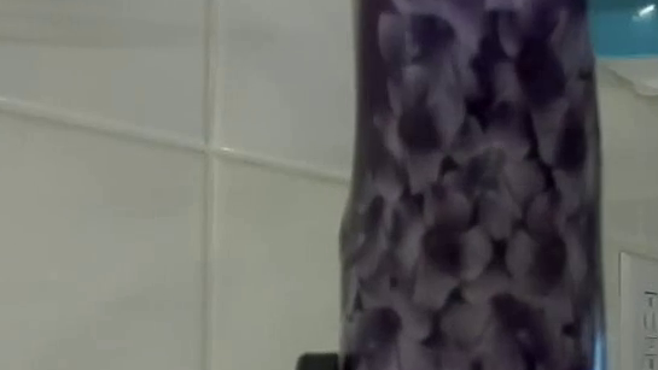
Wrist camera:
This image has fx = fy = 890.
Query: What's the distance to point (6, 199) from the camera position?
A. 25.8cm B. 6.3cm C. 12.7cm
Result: A
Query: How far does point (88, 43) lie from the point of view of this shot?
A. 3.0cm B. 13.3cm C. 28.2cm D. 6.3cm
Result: C
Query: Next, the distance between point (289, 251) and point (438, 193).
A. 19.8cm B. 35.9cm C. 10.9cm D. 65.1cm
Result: A
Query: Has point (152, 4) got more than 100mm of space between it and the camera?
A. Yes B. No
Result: A
